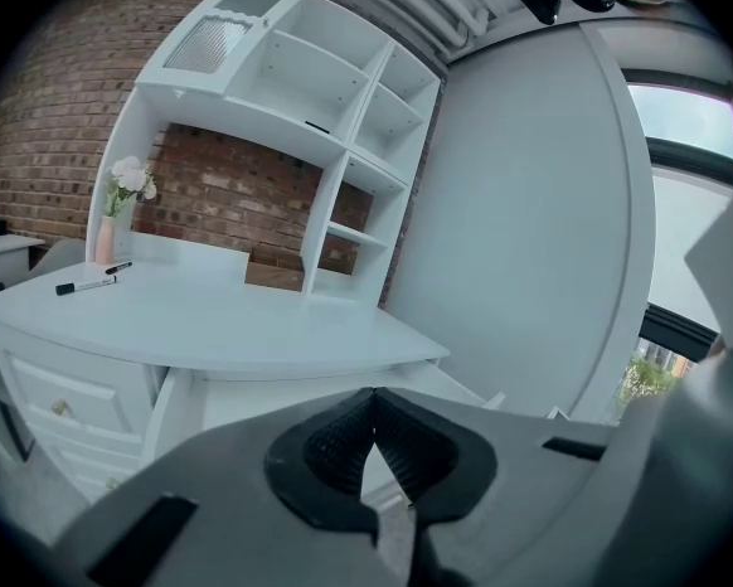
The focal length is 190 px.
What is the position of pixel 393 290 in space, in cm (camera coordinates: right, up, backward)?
(17.0, 2.0, -118.2)

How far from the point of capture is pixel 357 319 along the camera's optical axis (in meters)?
0.55

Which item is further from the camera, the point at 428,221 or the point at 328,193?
the point at 428,221

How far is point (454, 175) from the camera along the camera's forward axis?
0.91 m

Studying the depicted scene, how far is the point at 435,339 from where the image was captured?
90.6cm

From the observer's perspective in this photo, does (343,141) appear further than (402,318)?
No

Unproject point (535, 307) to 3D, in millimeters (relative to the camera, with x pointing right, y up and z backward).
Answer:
(634, -54, -570)

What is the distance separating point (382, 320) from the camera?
1.977 feet

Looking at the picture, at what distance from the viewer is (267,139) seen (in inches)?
21.00

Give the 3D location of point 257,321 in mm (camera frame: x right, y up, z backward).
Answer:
(-218, -57, -349)

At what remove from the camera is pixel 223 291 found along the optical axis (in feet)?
1.42

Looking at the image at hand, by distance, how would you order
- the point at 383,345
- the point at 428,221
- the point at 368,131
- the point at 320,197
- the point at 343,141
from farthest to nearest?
the point at 428,221, the point at 368,131, the point at 320,197, the point at 343,141, the point at 383,345

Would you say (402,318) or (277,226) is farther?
(402,318)

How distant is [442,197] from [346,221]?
55.7 cm

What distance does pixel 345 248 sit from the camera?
97.2 centimetres

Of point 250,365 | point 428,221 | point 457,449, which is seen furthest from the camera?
point 428,221

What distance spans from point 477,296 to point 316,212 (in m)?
0.76

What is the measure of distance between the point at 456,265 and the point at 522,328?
0.41m

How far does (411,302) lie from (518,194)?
0.76 m

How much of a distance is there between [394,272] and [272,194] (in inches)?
31.72

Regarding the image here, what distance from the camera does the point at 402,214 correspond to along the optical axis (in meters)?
0.72

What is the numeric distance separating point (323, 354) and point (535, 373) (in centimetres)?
75.8

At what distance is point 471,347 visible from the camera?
0.76 m
